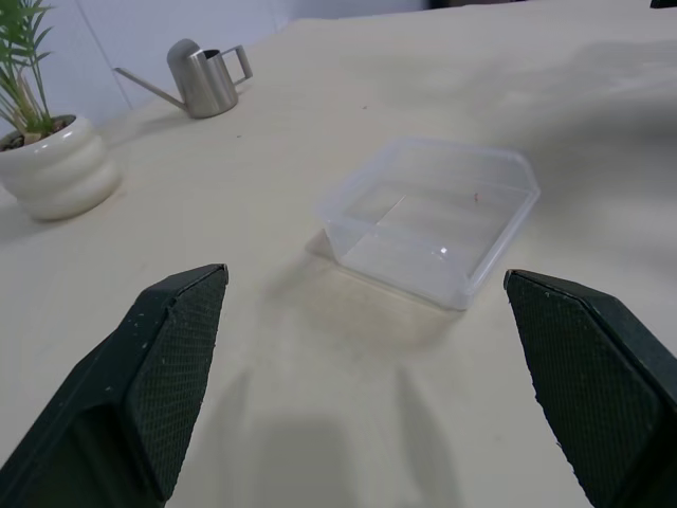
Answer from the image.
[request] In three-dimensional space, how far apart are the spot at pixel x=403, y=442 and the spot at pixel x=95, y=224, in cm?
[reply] Around 36 cm, point to point.
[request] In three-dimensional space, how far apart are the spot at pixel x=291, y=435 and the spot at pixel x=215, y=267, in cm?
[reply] Around 13 cm, point to point.
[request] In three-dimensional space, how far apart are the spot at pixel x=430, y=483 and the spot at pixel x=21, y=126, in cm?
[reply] Around 51 cm, point to point.
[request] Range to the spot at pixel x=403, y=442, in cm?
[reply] Maybe 19 cm.
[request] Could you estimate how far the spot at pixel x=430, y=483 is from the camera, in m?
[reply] That's 0.17 m.
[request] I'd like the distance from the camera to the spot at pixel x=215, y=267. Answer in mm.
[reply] Estimated at 97 mm.
